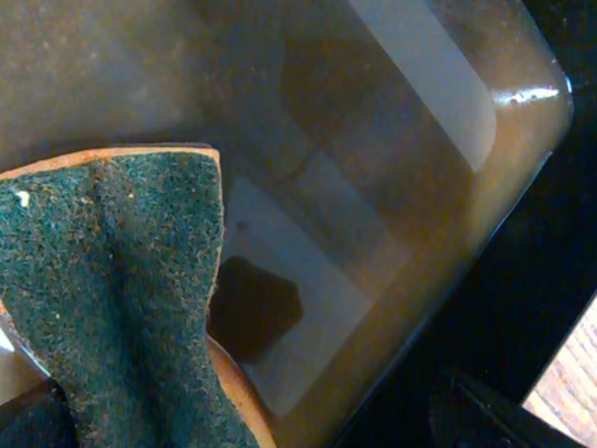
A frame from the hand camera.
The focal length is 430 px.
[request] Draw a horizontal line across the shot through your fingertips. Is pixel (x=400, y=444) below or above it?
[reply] Below.
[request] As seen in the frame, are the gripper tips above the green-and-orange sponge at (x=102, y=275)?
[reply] Nope.
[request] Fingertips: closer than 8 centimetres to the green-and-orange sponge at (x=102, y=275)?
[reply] Yep.
